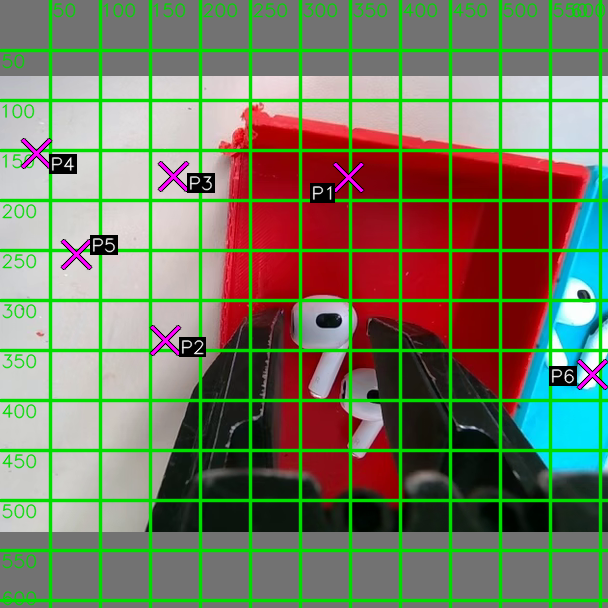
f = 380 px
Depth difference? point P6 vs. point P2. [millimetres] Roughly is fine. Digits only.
23
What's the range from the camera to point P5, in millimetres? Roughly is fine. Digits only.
98
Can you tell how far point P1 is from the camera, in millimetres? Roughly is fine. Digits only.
103
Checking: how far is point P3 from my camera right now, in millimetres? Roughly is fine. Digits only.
96
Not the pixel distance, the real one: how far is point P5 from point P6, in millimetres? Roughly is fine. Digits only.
165
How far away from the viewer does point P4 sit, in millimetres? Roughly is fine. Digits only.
91
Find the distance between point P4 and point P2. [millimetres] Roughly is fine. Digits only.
56
